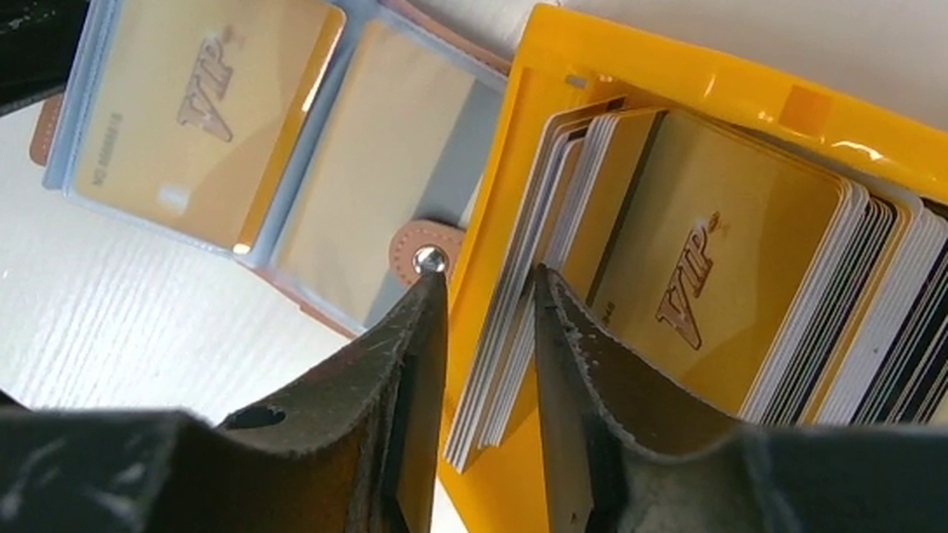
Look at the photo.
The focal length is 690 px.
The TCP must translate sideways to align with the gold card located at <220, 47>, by 7.6 centimeters left.
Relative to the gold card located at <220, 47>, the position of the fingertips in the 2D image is lower.
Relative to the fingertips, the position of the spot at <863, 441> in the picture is lower.
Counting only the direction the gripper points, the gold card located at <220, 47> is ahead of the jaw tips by 7.2 centimeters.
